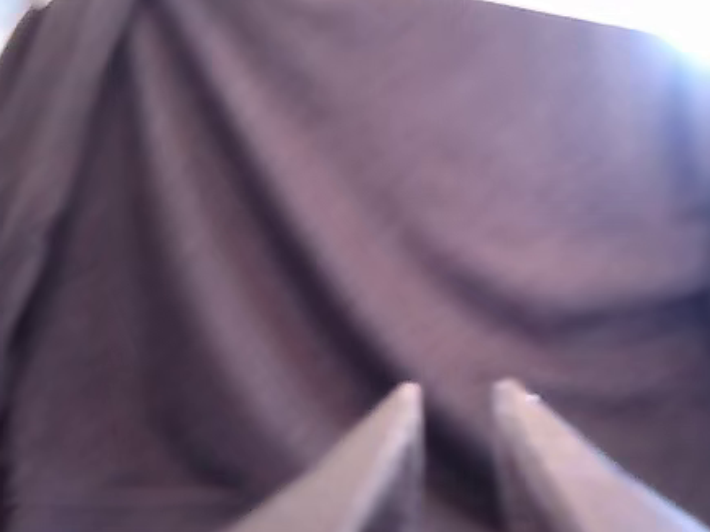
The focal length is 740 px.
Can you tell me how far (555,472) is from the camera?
95 mm

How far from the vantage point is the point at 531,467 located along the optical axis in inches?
4.11

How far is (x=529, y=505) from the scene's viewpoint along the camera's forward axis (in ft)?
0.355

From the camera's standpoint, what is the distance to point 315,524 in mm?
87
